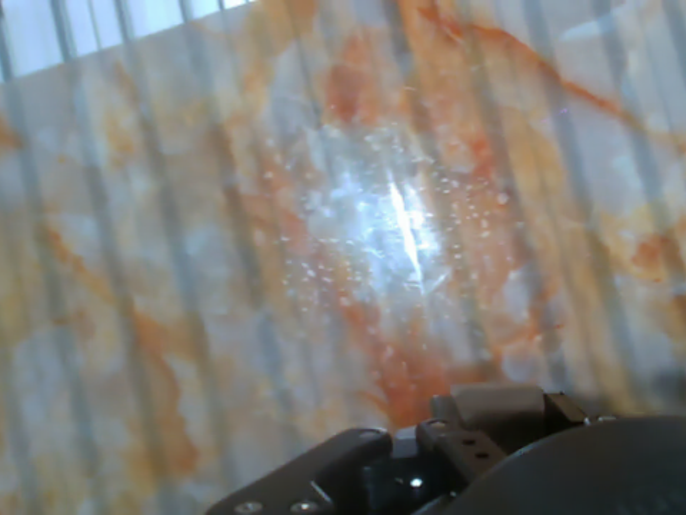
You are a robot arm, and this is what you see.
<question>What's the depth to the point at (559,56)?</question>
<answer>Roughly 42.7 cm.</answer>
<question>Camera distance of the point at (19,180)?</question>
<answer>Roughly 46.8 cm.</answer>
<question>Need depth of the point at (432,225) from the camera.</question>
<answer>Roughly 43.0 cm.</answer>
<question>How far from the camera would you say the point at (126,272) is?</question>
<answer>Roughly 45.4 cm.</answer>
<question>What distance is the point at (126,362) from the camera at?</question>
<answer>Roughly 45.0 cm.</answer>
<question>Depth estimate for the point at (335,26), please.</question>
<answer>Roughly 44.7 cm.</answer>
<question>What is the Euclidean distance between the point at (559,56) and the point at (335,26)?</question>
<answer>Roughly 15.4 cm.</answer>
